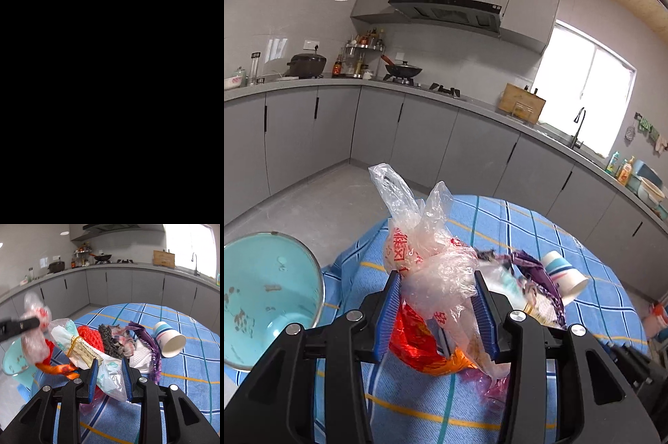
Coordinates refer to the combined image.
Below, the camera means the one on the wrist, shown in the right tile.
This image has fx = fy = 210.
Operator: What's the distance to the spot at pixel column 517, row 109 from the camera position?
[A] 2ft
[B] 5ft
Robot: [B]
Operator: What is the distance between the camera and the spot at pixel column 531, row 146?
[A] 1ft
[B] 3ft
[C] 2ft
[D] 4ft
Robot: [D]
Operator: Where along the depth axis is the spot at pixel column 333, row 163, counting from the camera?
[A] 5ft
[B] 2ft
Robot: [A]
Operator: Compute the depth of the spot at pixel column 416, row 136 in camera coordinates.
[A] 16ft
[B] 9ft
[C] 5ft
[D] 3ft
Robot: [C]
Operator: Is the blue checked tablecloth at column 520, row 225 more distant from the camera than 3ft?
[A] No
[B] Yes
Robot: [A]
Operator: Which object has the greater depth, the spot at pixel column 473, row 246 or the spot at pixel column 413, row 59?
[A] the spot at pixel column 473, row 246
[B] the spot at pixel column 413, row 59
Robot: [B]
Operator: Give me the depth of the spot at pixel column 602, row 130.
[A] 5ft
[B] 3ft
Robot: [A]
